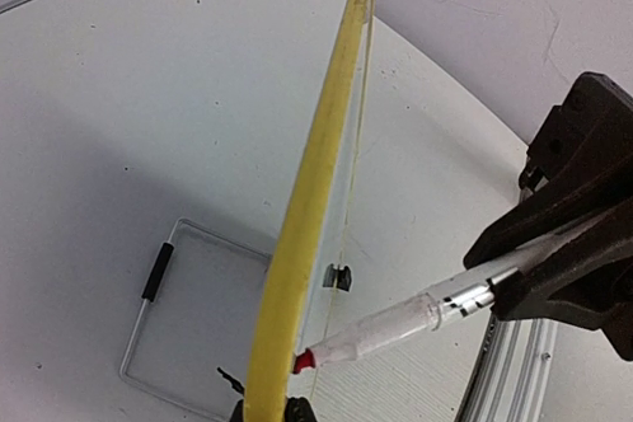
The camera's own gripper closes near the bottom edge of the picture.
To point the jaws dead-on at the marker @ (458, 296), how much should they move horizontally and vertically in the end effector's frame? 4.0cm right, then 2.7cm up
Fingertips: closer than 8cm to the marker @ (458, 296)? Yes
